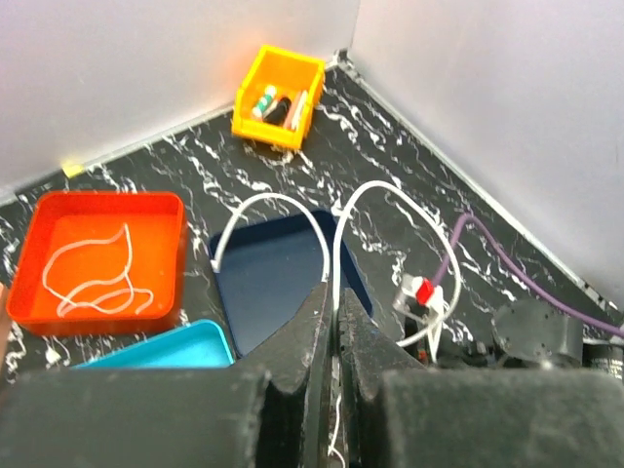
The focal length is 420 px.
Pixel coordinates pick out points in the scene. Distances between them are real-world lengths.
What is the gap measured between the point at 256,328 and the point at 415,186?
1.218 ft

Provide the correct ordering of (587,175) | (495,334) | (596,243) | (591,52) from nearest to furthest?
1. (495,334)
2. (591,52)
3. (587,175)
4. (596,243)

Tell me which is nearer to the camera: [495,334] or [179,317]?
[495,334]

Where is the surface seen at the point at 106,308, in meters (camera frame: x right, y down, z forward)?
(-0.268, 0.098, 0.568)

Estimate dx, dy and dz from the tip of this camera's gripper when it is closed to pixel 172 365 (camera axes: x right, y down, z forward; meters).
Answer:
(-0.184, 0.146, 0.392)

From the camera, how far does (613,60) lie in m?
0.51

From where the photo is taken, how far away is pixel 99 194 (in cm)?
60.2

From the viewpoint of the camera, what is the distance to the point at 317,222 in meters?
0.65

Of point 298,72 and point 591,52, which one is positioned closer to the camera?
point 591,52

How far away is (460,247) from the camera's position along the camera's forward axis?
683 mm

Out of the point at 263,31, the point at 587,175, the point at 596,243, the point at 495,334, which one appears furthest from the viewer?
the point at 263,31

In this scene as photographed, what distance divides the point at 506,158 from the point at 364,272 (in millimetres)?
332

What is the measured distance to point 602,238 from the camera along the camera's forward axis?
2.095 feet

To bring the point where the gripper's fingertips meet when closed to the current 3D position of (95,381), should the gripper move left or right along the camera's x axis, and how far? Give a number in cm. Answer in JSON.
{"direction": "left", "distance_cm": 2.5}

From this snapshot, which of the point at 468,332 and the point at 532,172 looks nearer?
the point at 468,332

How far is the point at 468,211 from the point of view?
723mm

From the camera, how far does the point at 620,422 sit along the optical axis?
29 millimetres

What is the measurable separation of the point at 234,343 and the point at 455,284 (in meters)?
0.33

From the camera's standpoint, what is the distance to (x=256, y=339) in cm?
56.9

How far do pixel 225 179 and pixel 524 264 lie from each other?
1.686 feet

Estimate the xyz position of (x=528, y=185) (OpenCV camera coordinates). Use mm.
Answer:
(376, -84, 704)

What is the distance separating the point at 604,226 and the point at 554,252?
10.4cm

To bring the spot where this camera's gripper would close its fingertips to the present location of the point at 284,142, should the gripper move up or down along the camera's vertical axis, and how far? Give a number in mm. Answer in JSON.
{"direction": "up", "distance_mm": 173}

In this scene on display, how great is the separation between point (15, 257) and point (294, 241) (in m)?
0.38

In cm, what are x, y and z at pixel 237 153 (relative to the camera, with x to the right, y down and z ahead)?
(-12.6, -13.8, 73.5)

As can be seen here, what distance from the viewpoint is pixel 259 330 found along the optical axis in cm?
57.6

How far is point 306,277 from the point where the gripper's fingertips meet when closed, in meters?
0.48
